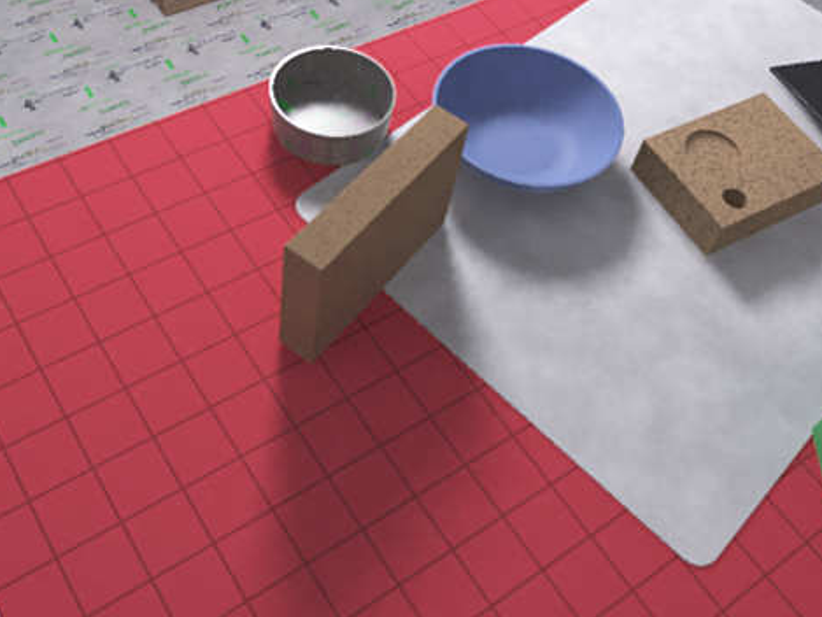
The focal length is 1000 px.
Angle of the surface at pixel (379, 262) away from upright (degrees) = 0 degrees
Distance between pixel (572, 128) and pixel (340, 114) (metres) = 0.19 m
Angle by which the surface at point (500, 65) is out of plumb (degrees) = 32 degrees
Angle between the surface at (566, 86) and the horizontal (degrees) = 55 degrees
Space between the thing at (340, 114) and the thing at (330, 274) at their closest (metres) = 0.05 m
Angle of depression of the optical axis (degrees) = 57 degrees
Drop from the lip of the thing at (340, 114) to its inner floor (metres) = 0.03 m
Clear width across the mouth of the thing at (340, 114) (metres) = 0.09 m
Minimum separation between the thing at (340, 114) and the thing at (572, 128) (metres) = 0.03 m
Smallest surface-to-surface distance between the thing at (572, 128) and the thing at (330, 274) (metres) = 0.03 m
